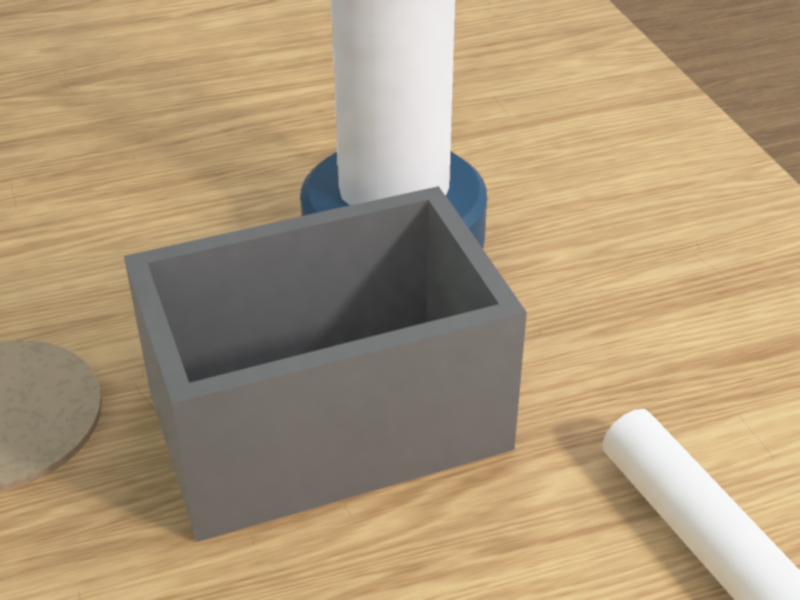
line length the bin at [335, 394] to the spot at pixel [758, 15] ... 221 centimetres.
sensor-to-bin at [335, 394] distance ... 45 centimetres.
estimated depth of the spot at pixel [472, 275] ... 49 centimetres.
